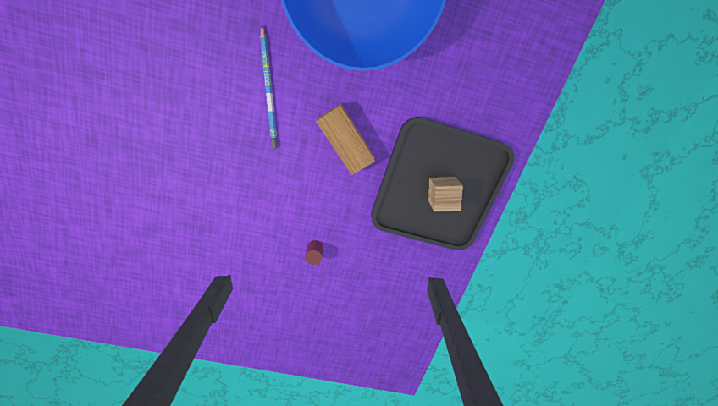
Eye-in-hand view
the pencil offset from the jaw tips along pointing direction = 317 mm.
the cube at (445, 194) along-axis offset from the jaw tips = 284 mm.
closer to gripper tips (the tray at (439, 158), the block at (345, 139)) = The block.
